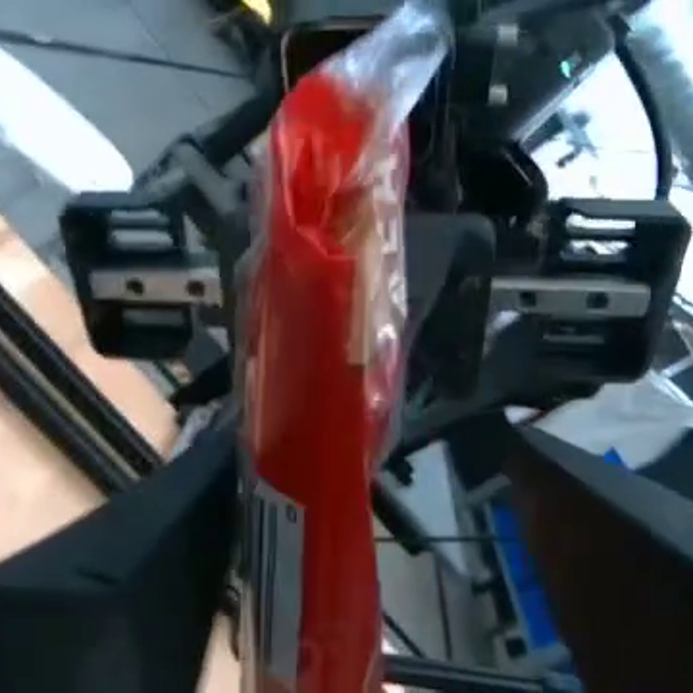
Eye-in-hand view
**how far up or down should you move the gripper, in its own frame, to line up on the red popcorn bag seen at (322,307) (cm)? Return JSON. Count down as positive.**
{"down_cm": -3.5}

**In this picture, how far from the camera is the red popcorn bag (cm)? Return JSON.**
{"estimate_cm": 7.5}

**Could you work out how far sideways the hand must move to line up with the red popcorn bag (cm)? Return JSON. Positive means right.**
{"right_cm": -0.9}

